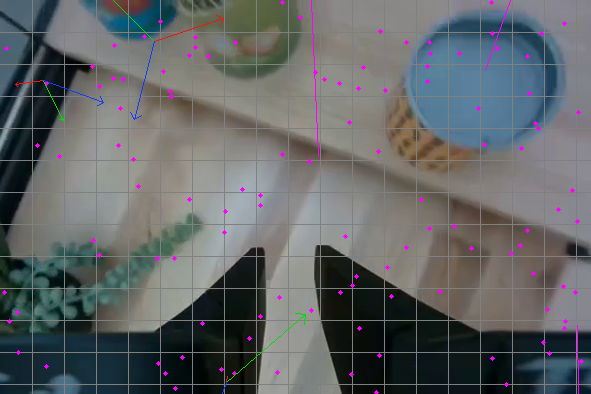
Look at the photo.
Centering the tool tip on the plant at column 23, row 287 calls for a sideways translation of 16.0 cm left.
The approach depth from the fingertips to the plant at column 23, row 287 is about 9.6 cm.
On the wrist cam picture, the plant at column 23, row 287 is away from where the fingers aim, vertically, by 7.4 cm down.
